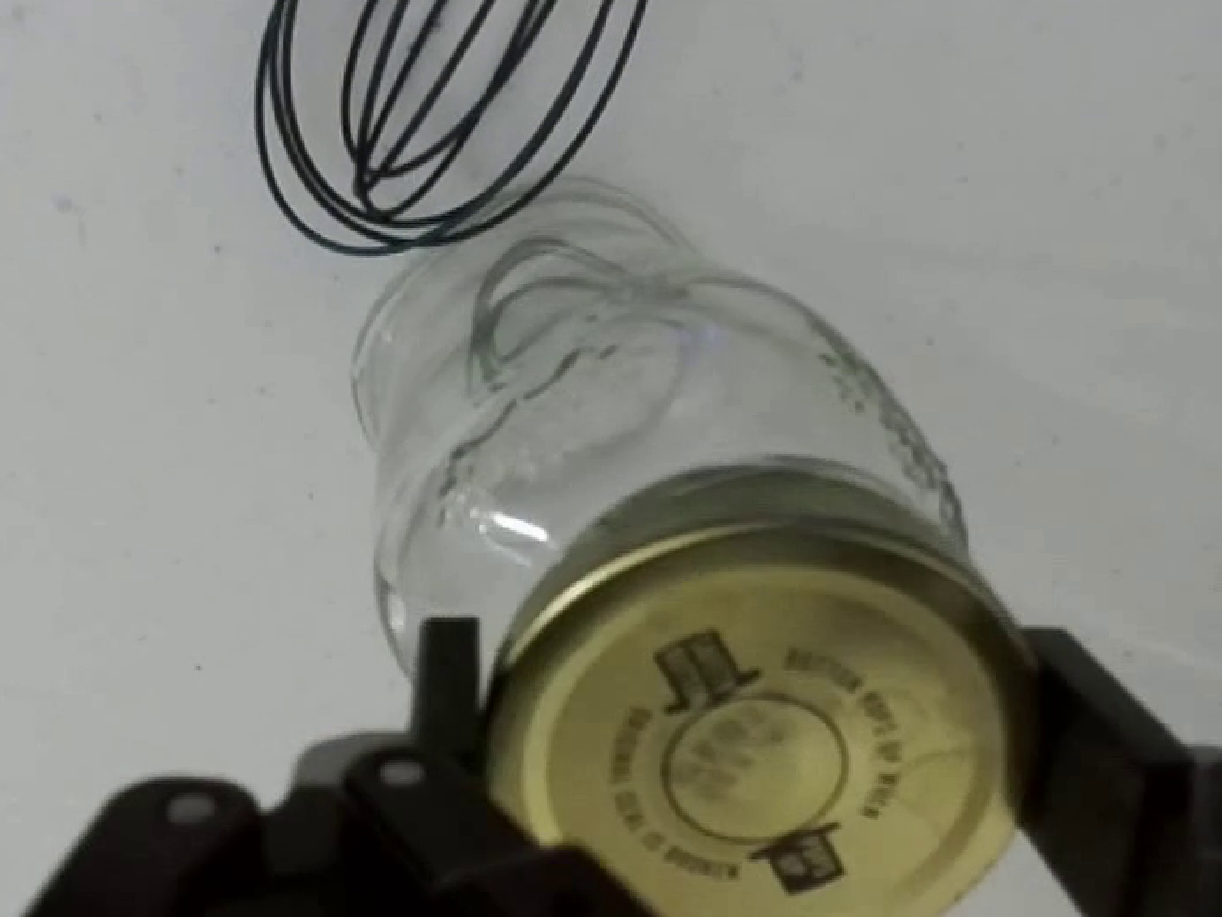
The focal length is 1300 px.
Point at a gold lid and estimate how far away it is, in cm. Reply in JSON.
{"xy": [763, 686], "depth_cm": 14.5}
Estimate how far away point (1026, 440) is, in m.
0.338
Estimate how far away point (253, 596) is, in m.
0.327
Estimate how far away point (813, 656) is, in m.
0.144
